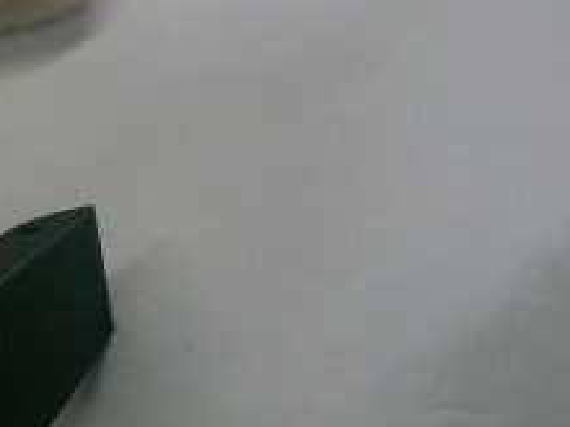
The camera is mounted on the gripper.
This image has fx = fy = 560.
- excess range of the point at (x=244, y=42) relative to the point at (x=428, y=306): 3.0cm
- depth to the point at (x=436, y=159): 11.2cm
- measured depth of the point at (x=11, y=423): 6.9cm
- range to the point at (x=498, y=3): 13.2cm
- the point at (x=71, y=21) depth estimate: 13.3cm
- line length the point at (x=138, y=327) to the point at (x=428, y=306): 5.1cm
- direct distance the point at (x=71, y=21)–the point at (x=11, y=423): 9.5cm
- distance between the point at (x=244, y=42) and the point at (x=498, y=3): 6.0cm
